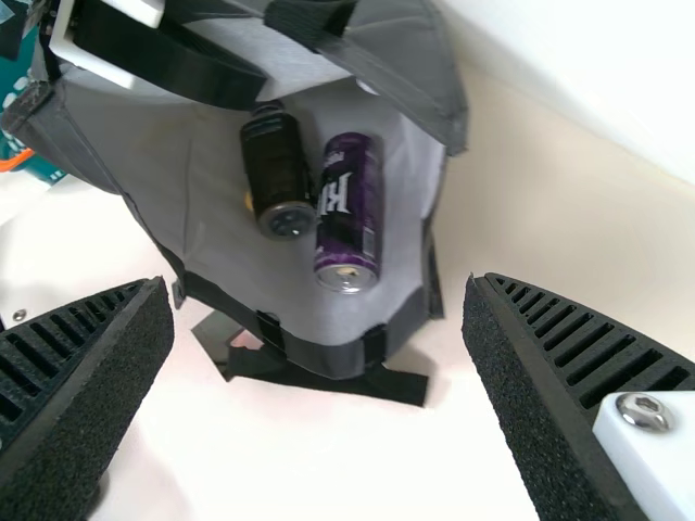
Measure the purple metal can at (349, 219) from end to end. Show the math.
Physical size ≈ 15.6 cm
Endpoints: (345, 292), (354, 133)
Size in the image = √((354 − 345)² + (292 − 133)²) = 159 px
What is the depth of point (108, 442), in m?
0.082
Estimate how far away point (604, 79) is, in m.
0.385
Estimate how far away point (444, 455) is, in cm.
33.5
